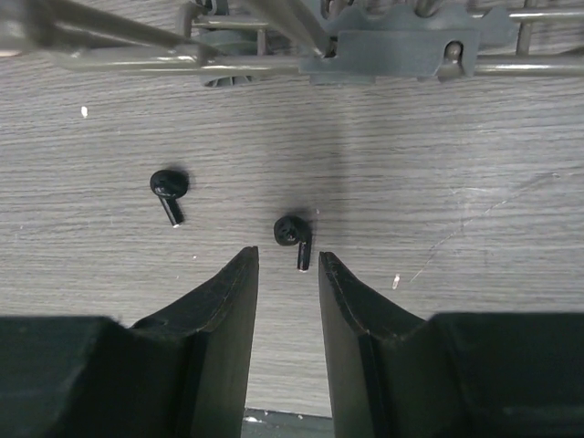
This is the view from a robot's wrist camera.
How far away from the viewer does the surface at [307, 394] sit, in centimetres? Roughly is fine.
22 cm
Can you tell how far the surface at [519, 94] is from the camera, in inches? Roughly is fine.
6 in
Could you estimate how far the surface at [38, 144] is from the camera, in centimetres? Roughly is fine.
20 cm
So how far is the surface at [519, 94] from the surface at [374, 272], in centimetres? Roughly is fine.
10 cm
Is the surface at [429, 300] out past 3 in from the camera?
Yes
